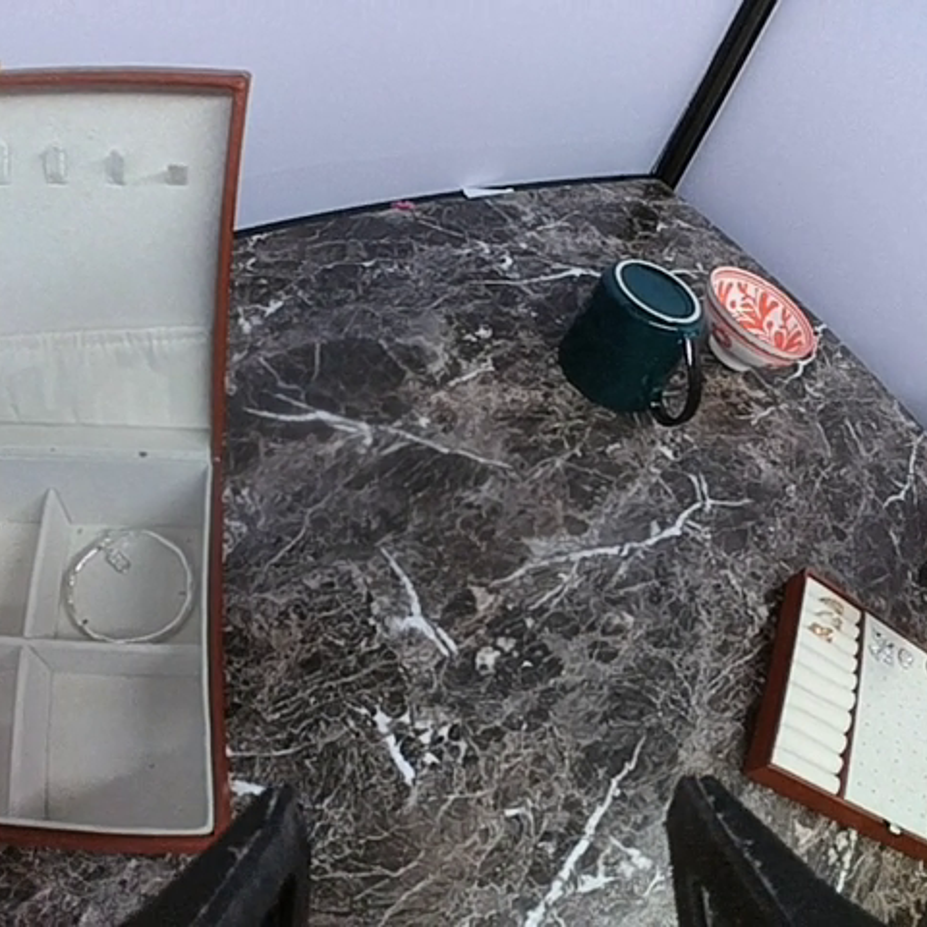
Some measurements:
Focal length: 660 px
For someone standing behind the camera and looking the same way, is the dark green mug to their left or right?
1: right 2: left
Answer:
1: right
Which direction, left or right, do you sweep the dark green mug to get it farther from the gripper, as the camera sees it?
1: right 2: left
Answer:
1: right
